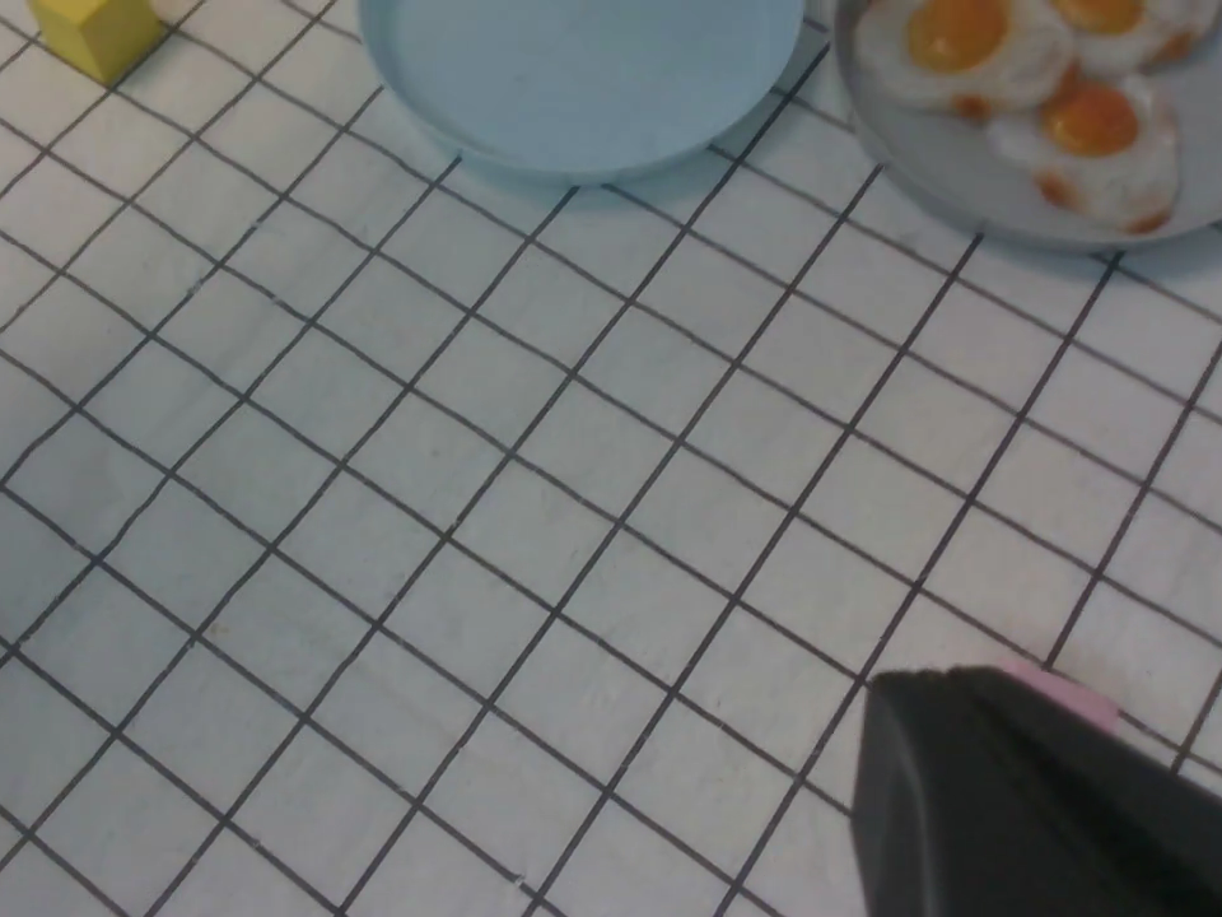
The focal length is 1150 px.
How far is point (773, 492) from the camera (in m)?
0.42
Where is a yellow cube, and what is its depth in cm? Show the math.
Location: (97, 46)
Edge pixels: (45, 42), (155, 42)
Apparent size = 155 - 45 = 110 px
Physical size ≈ 4.6 cm
Distance from the camera = focal length · physical size / apparent size = 1150 · 4.6 / 110 = 48.1 cm
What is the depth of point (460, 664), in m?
0.40
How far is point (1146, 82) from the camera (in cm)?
47.7
